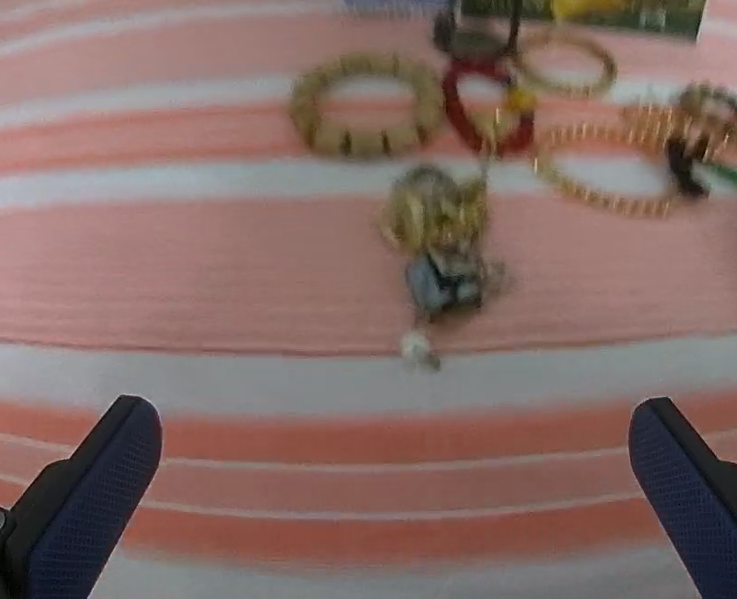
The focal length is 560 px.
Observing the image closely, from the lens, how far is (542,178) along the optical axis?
0.820ft

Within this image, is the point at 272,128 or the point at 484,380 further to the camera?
the point at 272,128

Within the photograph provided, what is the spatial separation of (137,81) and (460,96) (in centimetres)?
20.2

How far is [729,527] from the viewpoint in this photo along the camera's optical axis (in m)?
0.065

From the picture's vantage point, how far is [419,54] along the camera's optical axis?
0.313 metres

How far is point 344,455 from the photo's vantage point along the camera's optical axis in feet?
0.600

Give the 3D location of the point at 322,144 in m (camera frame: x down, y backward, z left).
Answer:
(-0.074, -0.260, 0.023)

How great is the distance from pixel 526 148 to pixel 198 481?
211mm

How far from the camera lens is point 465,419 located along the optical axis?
18.8 centimetres

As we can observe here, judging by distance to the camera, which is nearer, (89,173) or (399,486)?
(399,486)

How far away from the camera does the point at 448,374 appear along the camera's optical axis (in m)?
0.198

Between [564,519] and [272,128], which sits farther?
[272,128]

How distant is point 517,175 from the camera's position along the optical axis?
0.829 feet

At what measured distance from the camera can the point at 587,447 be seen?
17.9 centimetres

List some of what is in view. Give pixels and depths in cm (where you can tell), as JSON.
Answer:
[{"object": "small pendant", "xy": [439, 242], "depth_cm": 22.5}, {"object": "tan wooden bracelet", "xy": [365, 103]}, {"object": "red bracelet", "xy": [485, 106]}, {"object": "amber bead strand", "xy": [610, 167]}, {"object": "thin gold bangle", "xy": [564, 61]}]

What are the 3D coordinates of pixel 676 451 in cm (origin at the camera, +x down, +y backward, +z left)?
(2.8, -8.3, -5.3)

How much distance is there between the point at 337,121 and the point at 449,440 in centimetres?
17.4

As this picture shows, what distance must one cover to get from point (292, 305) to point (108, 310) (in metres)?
0.080
